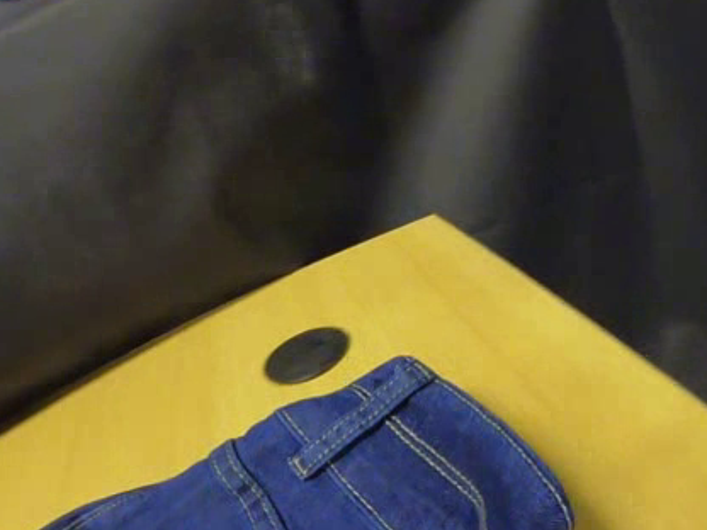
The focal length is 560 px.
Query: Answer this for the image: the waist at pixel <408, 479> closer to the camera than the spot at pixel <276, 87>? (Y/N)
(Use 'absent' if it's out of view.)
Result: Y.
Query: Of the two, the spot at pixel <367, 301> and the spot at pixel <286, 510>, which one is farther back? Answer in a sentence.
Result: The spot at pixel <367, 301> is more distant.
